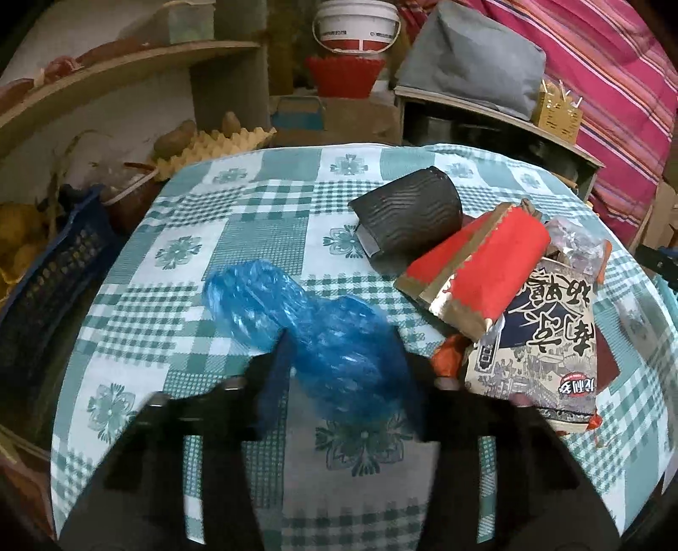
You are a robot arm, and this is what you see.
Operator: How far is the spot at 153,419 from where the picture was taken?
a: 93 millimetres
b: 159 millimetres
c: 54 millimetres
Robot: c
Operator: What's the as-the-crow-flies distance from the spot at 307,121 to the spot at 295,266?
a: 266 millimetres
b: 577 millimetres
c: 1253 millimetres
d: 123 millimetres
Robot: b
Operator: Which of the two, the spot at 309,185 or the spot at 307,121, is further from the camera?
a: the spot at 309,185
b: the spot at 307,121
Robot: b
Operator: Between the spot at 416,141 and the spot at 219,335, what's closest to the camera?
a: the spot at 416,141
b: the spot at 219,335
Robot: b
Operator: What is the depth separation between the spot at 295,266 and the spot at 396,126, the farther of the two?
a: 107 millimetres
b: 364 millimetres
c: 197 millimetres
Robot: b
